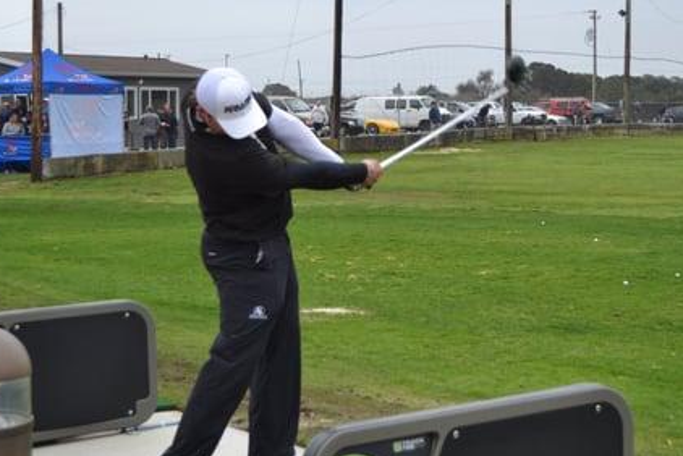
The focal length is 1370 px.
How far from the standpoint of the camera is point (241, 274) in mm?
5487

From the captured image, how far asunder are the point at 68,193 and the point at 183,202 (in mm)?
4284

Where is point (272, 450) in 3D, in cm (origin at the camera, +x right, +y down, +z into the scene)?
(-29, 94, 578)

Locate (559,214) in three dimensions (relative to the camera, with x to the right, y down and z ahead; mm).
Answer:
(3160, -200, 19885)

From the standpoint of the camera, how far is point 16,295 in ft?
40.1

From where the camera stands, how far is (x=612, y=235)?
657 inches

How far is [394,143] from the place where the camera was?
43.7 meters

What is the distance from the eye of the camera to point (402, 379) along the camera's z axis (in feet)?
27.9

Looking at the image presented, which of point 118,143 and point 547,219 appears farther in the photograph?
point 118,143

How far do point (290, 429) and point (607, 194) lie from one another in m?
19.6

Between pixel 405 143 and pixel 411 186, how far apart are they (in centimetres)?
1746

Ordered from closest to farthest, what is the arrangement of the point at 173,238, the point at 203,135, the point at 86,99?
the point at 203,135
the point at 173,238
the point at 86,99

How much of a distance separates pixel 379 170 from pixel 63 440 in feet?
7.75

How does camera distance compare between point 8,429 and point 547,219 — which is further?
point 547,219

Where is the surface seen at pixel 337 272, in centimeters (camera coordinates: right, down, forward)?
(-4, 45, 1379)

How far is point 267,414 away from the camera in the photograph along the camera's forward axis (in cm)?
577

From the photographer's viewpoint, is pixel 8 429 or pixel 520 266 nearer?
pixel 8 429

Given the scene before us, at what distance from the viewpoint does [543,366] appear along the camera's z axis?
28.9 feet

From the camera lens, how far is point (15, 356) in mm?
3456

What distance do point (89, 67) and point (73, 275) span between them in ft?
149

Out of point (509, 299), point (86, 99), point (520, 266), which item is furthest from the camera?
point (86, 99)

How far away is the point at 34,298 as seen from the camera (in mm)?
12046

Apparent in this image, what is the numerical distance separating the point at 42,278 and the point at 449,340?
5.26 meters
